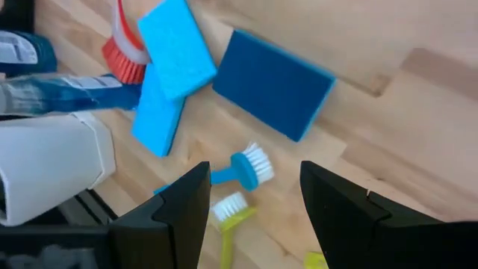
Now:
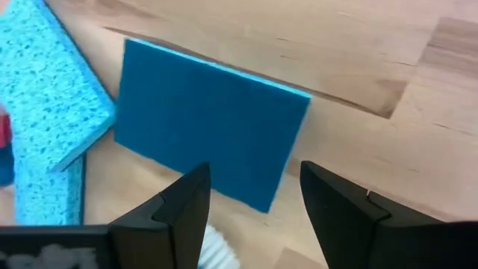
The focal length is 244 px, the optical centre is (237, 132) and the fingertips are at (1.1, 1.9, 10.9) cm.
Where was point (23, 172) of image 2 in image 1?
[147, 101]
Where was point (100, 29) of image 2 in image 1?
[217, 21]
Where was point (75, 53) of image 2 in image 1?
[198, 33]
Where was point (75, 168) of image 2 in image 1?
[178, 104]
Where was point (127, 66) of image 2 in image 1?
[230, 47]
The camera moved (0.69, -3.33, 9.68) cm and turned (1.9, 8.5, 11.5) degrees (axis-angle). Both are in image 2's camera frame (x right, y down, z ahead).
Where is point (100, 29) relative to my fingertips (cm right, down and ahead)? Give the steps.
In image 1: (217, 21)
Lens distortion: small
Corrected for the turn = (217, 21) rotated by (-1.9, -8.5, -11.5) degrees = (159, 37)
Parallax in x = 159 - 100 = 59 px
Pixels from centre = 159 - 237 = -78 px
Depth = (focal length × move right - pixels from centre × move ahead) / parallax = (244 × 0.69 - (-78) × 9.68) / 59 = (168.36 - (-755.04)) / 59 = 923.4 / 59 = 15.7 cm
Right of the camera ≈ -9.0 cm
Down from the camera ≈ -6.7 cm
Offset = (right, down, depth) - fingertips = (-9.0, -6.7, 15.7) - (1.1, 1.9, 10.9) = (-10.1, -8.6, 4.8) cm
Between the fingers? no
